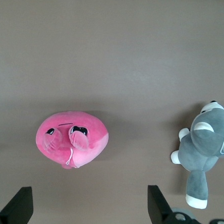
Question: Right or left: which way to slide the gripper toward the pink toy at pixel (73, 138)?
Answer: Left

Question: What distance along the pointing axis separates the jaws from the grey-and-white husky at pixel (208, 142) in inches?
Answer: 10.8 inches

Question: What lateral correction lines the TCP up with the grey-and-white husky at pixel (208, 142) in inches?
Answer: 10.0 inches to the right

